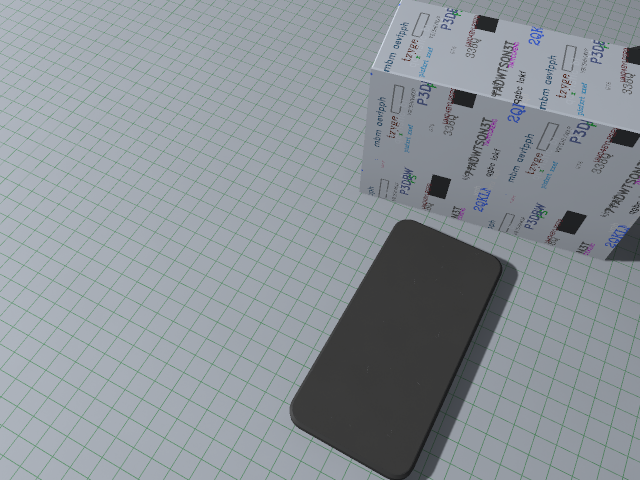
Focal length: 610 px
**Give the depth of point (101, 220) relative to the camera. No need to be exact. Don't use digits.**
Fifteen inches

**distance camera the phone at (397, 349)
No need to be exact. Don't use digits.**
Thirteen inches

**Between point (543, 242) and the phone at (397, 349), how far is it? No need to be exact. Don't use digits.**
Five inches

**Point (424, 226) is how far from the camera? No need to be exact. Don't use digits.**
Fifteen inches

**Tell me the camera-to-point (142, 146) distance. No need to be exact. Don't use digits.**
Seventeen inches

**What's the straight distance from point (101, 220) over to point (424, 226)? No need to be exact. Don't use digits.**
Eight inches

